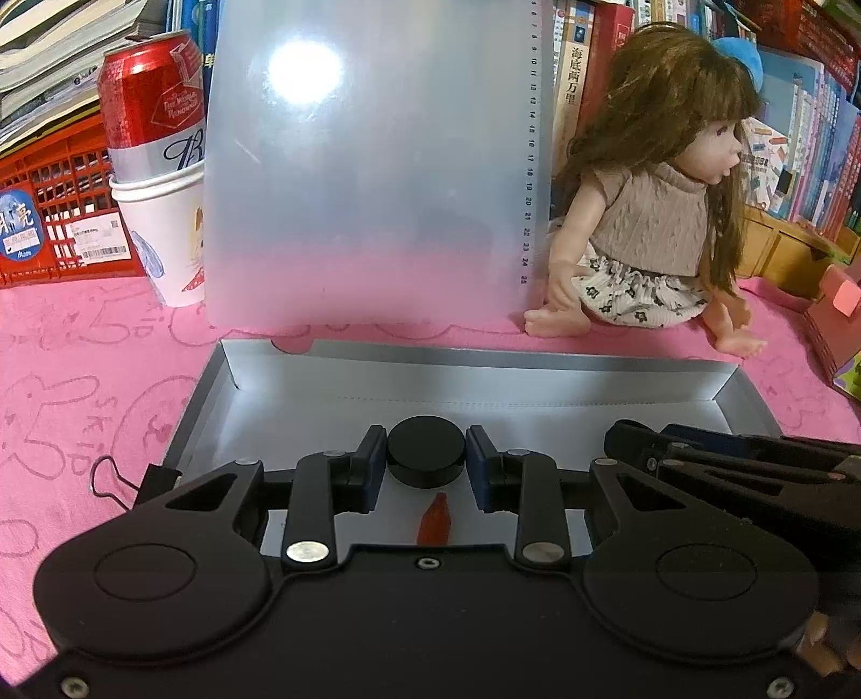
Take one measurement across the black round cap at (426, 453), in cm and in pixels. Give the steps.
Physical size ≈ 3.1 cm
Edges: (426, 415), (426, 489)
Apparent size = 489 - 415 = 74 px
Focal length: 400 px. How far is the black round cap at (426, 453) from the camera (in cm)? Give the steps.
Distance from the camera = focal length × physical size / apparent size = 400 × 3.1 / 74 = 16.8 cm
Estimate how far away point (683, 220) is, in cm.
24.6
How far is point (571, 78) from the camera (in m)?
0.271
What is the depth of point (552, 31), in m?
0.215
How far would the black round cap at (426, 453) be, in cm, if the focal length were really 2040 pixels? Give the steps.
Distance from the camera = focal length × physical size / apparent size = 2040 × 3.1 / 74 = 85.5 cm
